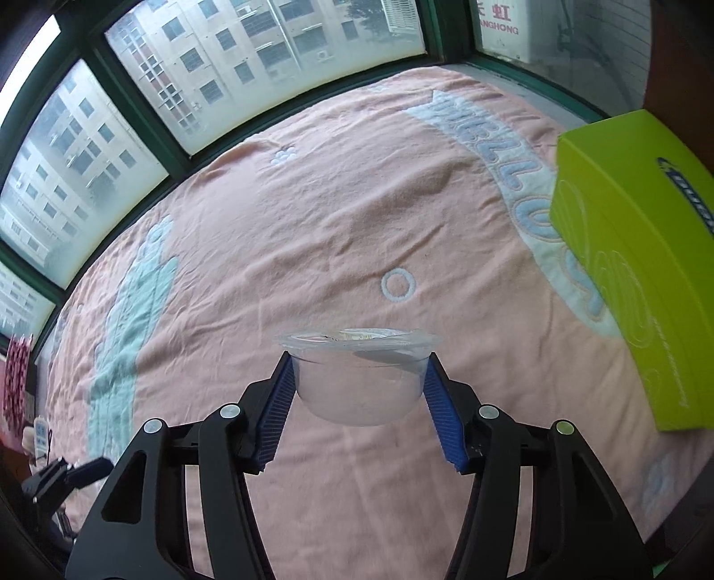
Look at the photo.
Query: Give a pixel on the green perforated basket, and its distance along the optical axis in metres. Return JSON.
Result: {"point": null, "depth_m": null}
Query: Depth of the surface at [586, 232] from the viewer? (in metres) Return JSON.
Result: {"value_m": 0.14}
Query: For this image, determine the depth of the surface at [288, 114]. (in metres) Return JSON.
Result: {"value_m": 0.43}
